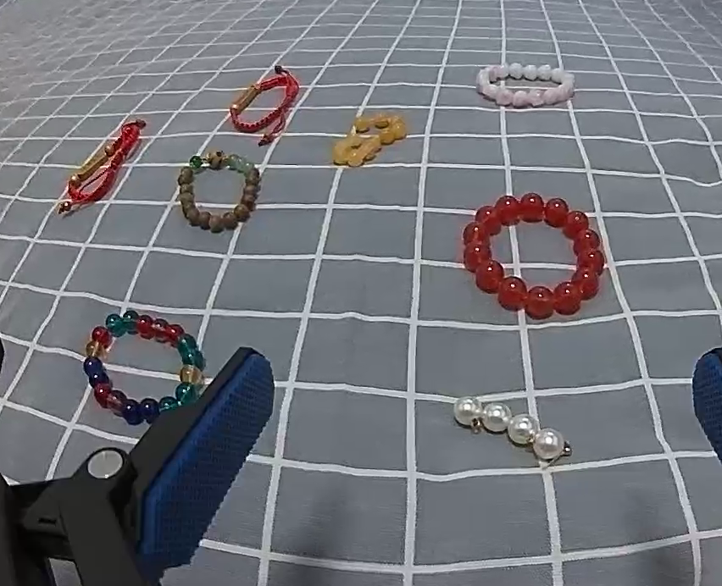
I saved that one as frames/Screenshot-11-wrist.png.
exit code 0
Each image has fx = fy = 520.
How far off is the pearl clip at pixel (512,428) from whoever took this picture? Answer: 18.8 cm
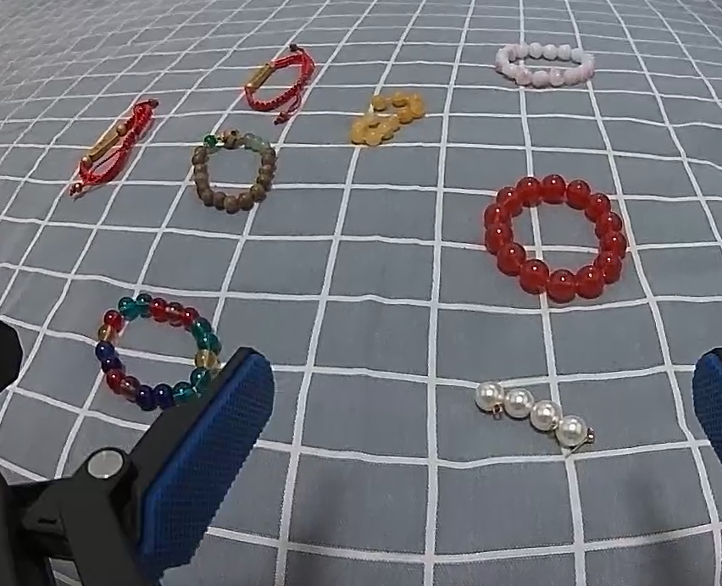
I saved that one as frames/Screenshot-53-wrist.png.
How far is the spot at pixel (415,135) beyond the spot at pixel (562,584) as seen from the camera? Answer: 15.8 cm
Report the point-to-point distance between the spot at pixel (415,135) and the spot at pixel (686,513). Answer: 24.8 cm
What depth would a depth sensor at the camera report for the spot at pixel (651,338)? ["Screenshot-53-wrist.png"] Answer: 19.8 cm
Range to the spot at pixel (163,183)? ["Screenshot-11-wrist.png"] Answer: 31.4 cm
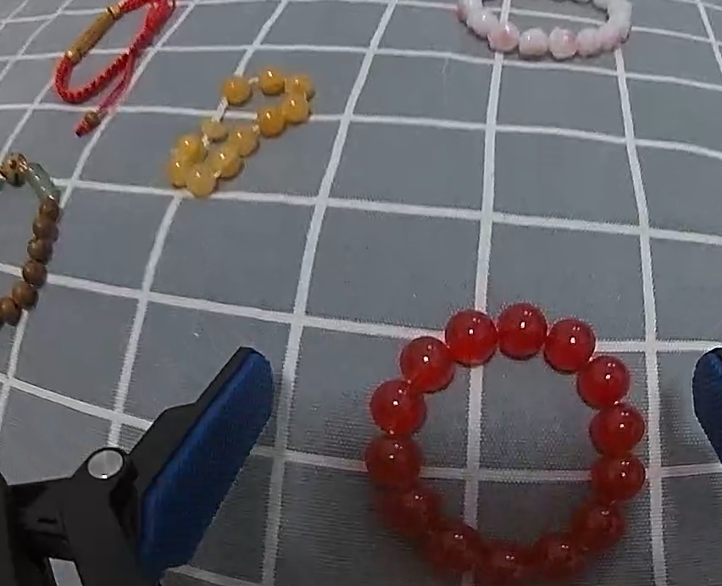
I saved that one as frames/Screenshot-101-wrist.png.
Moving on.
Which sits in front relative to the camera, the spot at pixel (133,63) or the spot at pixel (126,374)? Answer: the spot at pixel (126,374)
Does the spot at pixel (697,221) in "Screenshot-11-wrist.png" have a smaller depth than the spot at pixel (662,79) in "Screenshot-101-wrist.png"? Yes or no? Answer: no
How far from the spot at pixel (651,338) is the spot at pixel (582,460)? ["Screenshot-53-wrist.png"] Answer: 6.6 cm
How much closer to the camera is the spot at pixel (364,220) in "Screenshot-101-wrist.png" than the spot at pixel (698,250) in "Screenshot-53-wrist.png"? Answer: 6.7 cm
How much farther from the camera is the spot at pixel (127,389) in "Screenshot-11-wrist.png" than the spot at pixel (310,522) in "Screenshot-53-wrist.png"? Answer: 4.8 cm
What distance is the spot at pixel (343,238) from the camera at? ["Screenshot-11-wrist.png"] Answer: 26.9 cm
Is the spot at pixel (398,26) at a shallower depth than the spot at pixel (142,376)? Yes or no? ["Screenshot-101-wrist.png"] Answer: no
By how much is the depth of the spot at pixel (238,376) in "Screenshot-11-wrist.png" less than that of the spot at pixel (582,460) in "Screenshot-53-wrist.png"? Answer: 6.3 cm
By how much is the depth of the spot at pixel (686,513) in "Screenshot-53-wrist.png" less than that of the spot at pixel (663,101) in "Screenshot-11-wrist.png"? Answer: 18.3 cm
